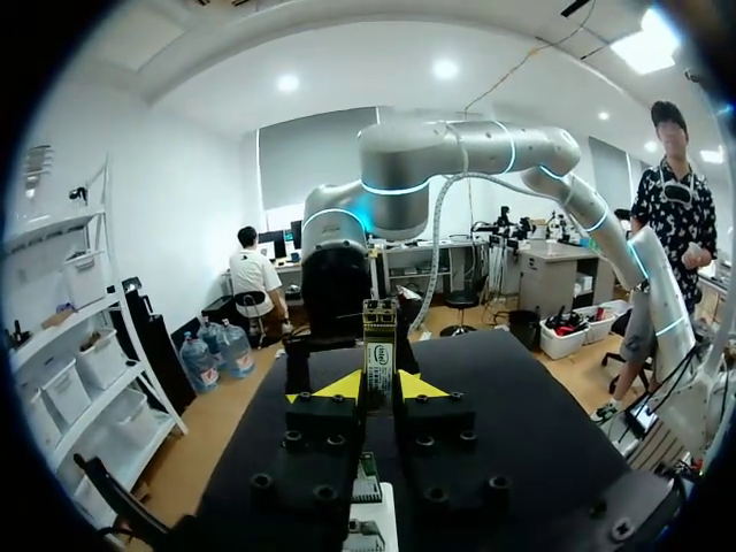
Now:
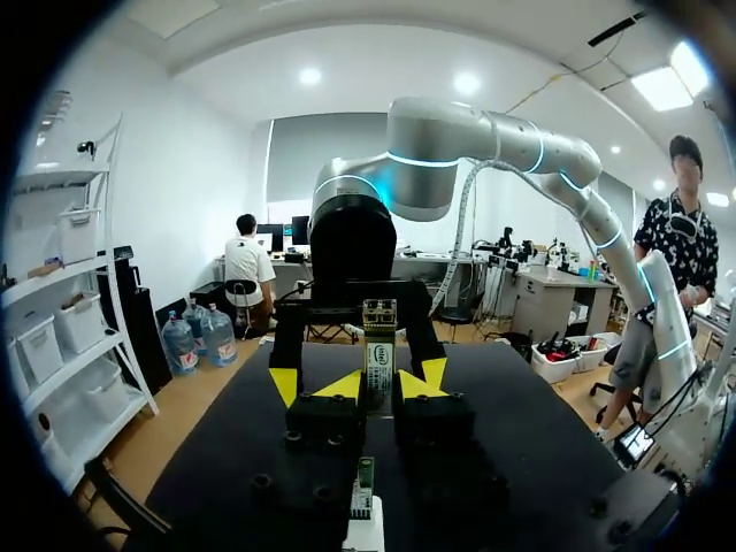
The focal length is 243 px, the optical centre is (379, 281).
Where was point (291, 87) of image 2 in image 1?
[271, 96]
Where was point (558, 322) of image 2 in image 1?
[563, 296]
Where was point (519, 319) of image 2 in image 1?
[524, 296]
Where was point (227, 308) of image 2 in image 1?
[239, 321]
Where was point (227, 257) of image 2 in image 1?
[232, 271]
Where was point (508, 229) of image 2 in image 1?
[505, 208]
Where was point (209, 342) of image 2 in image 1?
[227, 356]
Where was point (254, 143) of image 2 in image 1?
[244, 153]
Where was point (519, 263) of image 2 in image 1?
[519, 241]
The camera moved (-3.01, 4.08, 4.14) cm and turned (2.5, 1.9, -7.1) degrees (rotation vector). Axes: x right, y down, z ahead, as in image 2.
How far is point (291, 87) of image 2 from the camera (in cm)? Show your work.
Same point in image 1: (271, 96)
Lens distortion: too large to triangulate
Depth by eye ≈ 181.8 cm
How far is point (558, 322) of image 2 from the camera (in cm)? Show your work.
Same point in image 1: (563, 296)
Lens distortion: too large to triangulate
Depth by eye ≈ 158.4 cm
